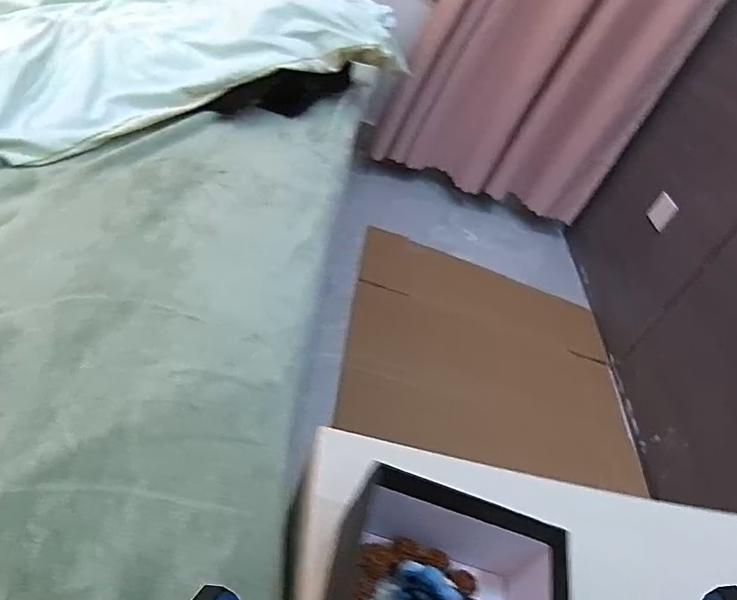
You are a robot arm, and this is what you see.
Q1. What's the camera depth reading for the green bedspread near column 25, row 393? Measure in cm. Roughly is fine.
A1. That's 26 cm.

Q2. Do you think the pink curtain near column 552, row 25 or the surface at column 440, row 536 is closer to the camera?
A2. Pretty sure it's the surface at column 440, row 536.

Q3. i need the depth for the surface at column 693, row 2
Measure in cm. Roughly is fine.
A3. 119 cm, roughly.

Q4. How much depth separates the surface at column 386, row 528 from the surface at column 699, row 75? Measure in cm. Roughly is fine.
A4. The surface at column 699, row 75 is farther by 105 cm.

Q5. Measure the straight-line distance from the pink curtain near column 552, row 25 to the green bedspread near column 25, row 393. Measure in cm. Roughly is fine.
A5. About 149 cm, straight-line.

